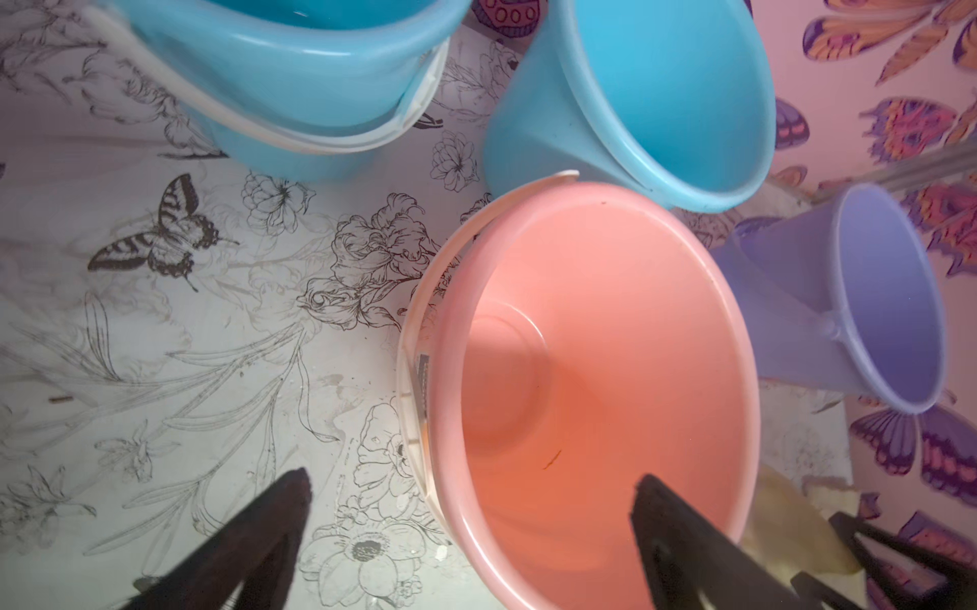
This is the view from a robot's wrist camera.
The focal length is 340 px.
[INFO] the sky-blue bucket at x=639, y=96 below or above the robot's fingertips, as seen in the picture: above
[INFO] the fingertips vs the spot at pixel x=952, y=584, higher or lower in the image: higher
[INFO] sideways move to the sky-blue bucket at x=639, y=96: 16.7 cm right
